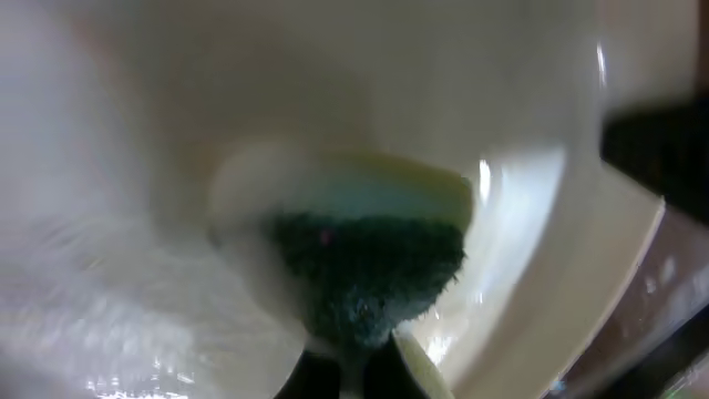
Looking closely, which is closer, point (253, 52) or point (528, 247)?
point (253, 52)

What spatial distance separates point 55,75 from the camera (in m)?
0.062

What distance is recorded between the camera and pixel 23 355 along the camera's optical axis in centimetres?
7.6

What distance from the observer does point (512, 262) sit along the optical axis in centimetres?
12.0

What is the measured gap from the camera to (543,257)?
0.126 m

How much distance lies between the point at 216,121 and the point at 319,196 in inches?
1.08

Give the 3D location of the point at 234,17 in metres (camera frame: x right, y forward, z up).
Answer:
(-0.024, 0.070, 0.036)

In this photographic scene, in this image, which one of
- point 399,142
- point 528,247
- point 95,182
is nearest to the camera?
point 95,182

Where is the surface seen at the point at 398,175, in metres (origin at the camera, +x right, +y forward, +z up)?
(0.011, 0.092, 0.006)

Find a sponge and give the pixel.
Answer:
(371, 272)

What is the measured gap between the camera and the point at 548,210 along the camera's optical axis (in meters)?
0.120

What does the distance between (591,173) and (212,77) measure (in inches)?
4.80

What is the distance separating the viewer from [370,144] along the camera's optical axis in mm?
88

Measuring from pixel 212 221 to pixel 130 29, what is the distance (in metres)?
0.041

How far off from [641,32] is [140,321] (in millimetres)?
162

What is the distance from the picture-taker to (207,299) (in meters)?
0.087

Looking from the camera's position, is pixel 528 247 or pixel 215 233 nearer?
pixel 215 233

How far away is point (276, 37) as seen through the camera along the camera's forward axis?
7.2 cm
